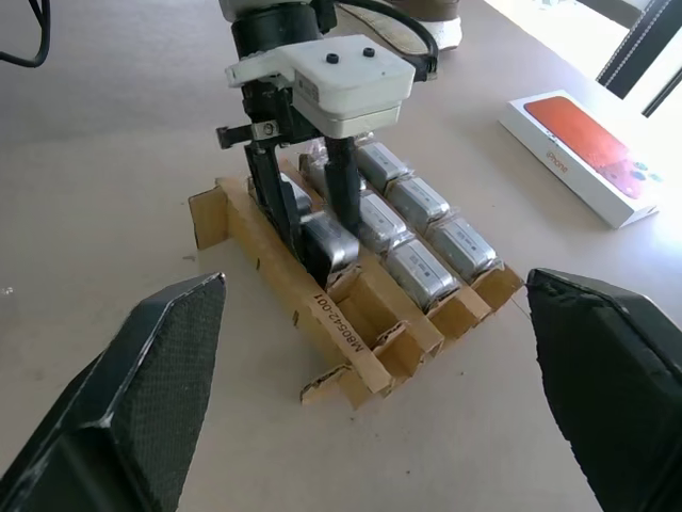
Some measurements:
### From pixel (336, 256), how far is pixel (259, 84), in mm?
105 mm

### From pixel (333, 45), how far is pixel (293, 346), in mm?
180 mm

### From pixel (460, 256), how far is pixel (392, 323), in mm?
72 mm

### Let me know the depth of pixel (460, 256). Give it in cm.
29.4 cm

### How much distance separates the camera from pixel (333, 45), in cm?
19.9 cm

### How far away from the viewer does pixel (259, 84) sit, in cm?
22.1 cm

